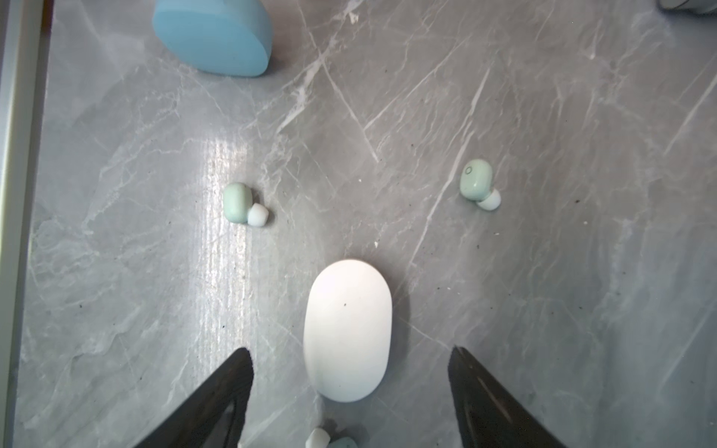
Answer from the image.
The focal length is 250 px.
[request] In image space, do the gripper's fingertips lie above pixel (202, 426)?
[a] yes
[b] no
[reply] a
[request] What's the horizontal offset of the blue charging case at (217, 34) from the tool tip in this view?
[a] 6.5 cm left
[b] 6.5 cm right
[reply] a
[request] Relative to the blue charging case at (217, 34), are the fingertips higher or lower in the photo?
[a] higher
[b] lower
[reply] b
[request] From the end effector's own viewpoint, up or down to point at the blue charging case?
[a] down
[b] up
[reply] b
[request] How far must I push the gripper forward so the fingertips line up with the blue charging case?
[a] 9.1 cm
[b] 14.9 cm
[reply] a
